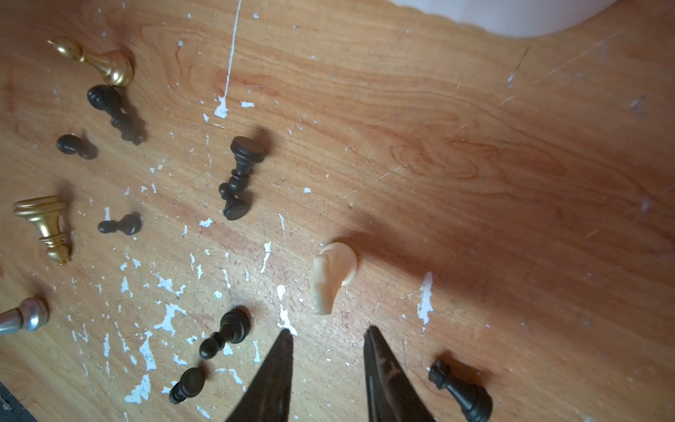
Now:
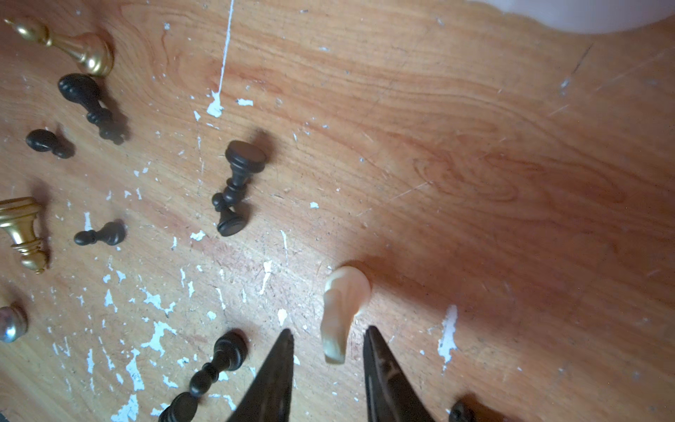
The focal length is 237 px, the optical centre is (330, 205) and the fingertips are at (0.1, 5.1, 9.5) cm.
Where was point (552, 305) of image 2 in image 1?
[511, 267]
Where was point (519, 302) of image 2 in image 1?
[484, 266]
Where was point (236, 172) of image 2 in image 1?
[240, 162]
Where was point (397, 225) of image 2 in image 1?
[378, 204]
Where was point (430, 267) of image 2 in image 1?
[408, 239]
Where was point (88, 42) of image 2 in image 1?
[113, 58]
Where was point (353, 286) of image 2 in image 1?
[341, 257]
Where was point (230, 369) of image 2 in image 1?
[235, 341]
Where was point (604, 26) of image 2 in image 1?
[536, 31]
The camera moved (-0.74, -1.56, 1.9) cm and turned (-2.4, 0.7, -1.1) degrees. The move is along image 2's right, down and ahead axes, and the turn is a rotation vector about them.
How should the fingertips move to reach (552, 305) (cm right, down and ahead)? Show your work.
In image 1: (511, 267)
Lens distortion: small
Without the rotation = (511, 267) rotated by (2.4, -0.7, 1.1) degrees = (504, 259)
Parallax in x = 504 - 552 = -48 px
Pixels from centre = 504 - 330 = 174 px
Depth = (focal length * move right - pixels from centre * move ahead) / parallax = (237 * (-0.74) - 174 * 1.9) / (-48) = (-175.38 - 330.6) / (-48) = -505.98 / (-48) = 10.5 cm
Right of the camera ≈ 9.9 cm
Down from the camera ≈ 4.1 cm
Offset = (right, down, depth) - fingertips = (9.9, 4.1, 10.5) - (0.1, 5.1, 9.5) = (9.8, -1.0, 1.0) cm
If I closed now, would that point be between the fingertips? no
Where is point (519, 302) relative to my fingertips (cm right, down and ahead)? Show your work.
In image 1: (484, 266)
Lens distortion: small
Without the rotation = (484, 266) rotated by (2.4, -0.7, 1.1) degrees = (477, 258)
Parallax in y = 258 - 302 = -44 px
Pixels from centre = 258 - 205 = 53 px
Depth = (focal length * move down - pixels from centre * move ahead) / parallax = (237 * (-1.56) - 53 * 1.9) / (-44) = (-369.72 - 100.7) / (-44) = -470.42 / (-44) = 10.7 cm
Right of the camera ≈ 8.6 cm
Down from the camera ≈ 4.1 cm
Offset = (right, down, depth) - fingertips = (8.6, 4.1, 10.7) - (0.1, 5.1, 9.5) = (8.5, -1.0, 1.2) cm
If I closed now, would that point be between the fingertips? no
